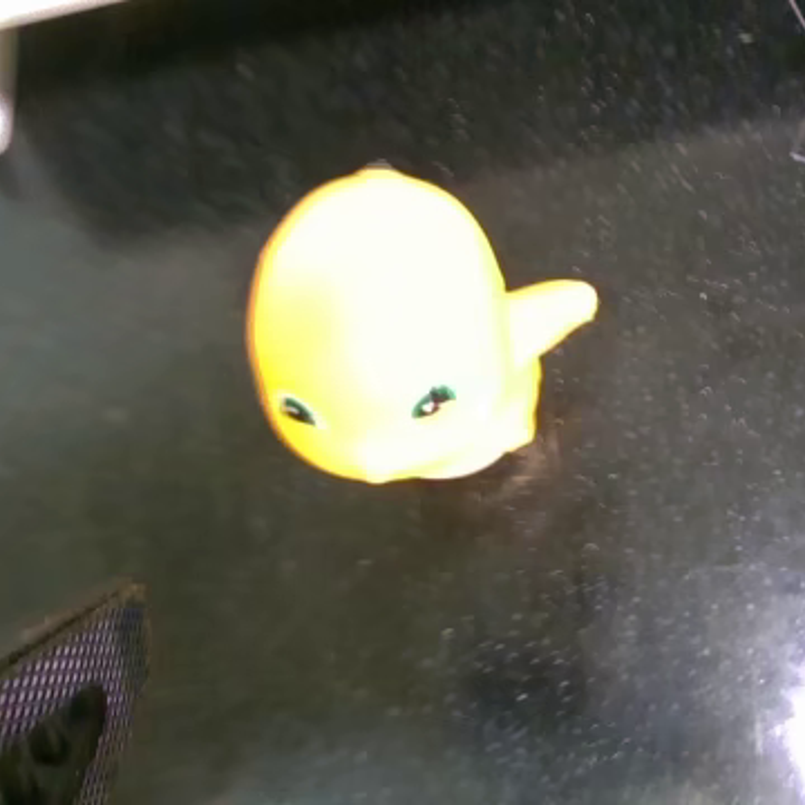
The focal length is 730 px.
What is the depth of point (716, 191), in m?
0.29
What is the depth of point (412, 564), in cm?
27.0
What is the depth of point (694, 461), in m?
0.26
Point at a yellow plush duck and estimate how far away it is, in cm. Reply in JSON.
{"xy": [396, 343], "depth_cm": 14.5}
